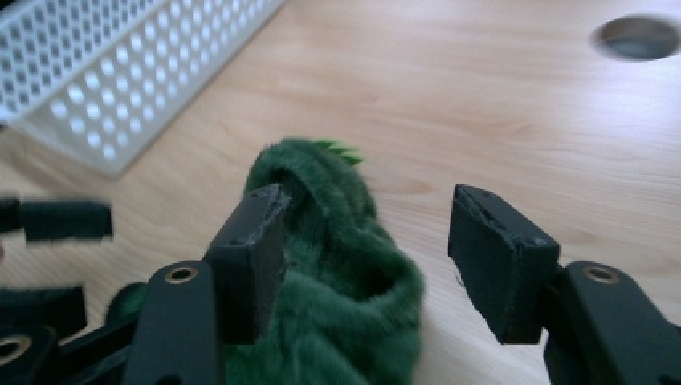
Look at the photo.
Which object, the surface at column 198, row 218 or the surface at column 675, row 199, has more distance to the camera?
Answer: surface at column 198, row 218
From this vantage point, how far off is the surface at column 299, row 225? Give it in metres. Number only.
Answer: 0.19
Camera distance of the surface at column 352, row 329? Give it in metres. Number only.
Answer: 0.15
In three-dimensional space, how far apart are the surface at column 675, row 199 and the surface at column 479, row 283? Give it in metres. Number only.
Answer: 0.16
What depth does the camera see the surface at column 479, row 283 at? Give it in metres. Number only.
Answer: 0.08
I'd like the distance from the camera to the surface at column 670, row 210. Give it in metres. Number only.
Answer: 0.17
